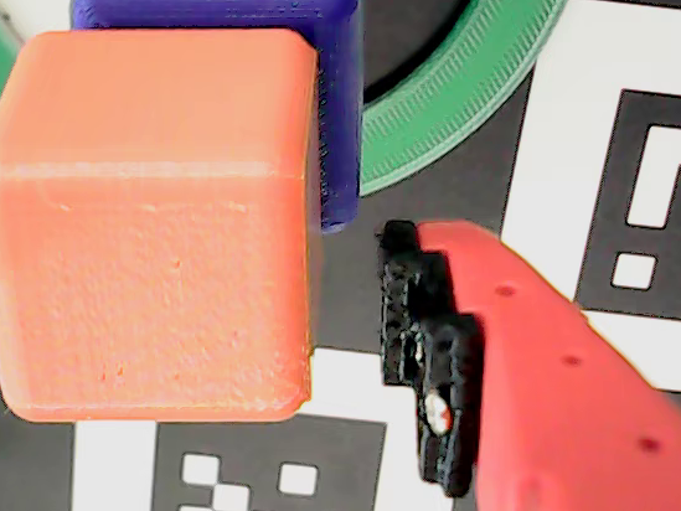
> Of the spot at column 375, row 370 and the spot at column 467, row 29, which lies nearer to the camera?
spot at column 467, row 29
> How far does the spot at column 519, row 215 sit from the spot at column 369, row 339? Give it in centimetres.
2.9
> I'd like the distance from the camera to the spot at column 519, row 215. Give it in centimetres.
11.2
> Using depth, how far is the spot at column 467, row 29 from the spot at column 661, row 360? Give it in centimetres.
6.0
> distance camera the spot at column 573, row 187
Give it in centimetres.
11.0
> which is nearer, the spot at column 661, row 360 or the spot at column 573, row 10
spot at column 573, row 10
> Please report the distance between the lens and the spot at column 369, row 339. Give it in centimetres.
12.2
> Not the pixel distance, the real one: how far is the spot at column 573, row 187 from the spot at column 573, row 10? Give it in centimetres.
2.4
